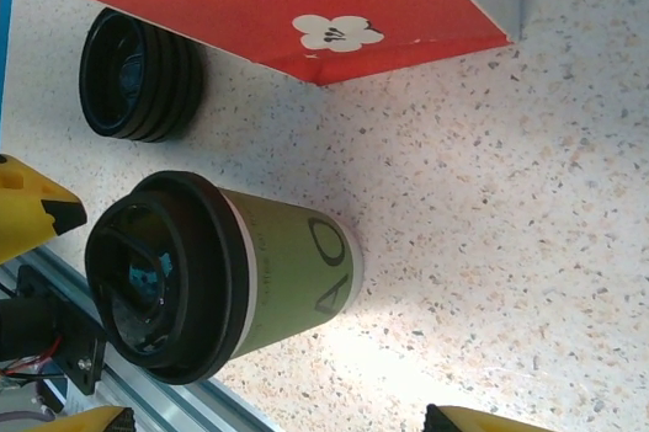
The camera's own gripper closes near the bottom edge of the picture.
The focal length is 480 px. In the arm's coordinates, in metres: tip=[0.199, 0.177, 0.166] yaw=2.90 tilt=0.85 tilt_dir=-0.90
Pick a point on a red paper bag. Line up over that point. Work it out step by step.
Red paper bag: at (323, 16)
Going straight down, the gripper lands at: (518, 330)
Error right in the image: about -0.048 m
Error up in the image: about 0.127 m
Image right, in the arm's axes = (cos(yaw), sin(yaw)) = (cos(2.90), sin(2.90)) = (-0.971, 0.239)
Image up, in the arm's axes = (-sin(yaw), cos(yaw)) = (-0.239, -0.971)
Move = error right * image right + error up * image up = -0.048 * (-0.971, 0.239) + 0.127 * (-0.239, -0.971) = (0.016, -0.135) m
New position = tip + move = (0.199, 0.177) + (0.016, -0.135) = (0.215, 0.042) m
Length of the move = sqrt(0.016^2 + (-0.135)^2) = 0.136 m
Lined up to begin with (within 0.02 m)? 0.136 >= 0.02, so no
